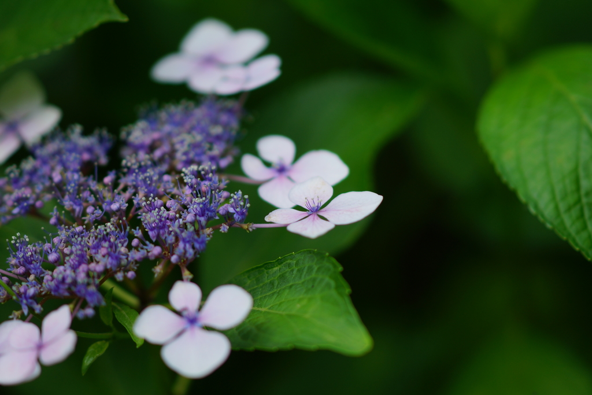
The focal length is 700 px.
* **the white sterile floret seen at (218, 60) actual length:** 3.6 cm.
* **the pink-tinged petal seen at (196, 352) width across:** 1.3 cm.
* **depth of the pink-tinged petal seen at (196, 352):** 13.0 cm.
